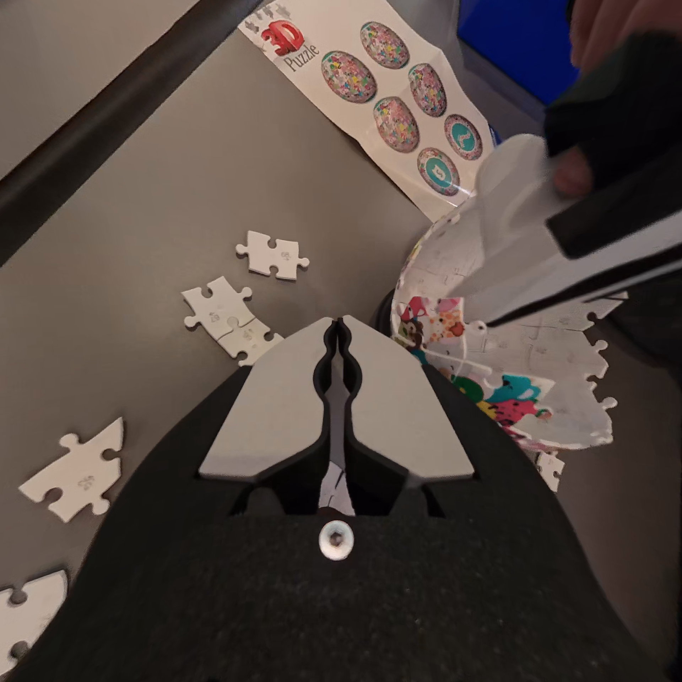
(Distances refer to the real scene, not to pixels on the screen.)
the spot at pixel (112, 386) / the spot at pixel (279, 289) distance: 9.5 cm
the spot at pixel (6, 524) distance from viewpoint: 11.3 cm
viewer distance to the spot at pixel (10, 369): 12.1 cm
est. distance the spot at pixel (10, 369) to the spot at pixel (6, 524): 6.2 cm
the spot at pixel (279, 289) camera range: 17.3 cm
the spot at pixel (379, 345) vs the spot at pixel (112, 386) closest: the spot at pixel (379, 345)
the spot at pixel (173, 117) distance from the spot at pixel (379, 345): 18.1 cm
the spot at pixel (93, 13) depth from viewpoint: 15.7 cm
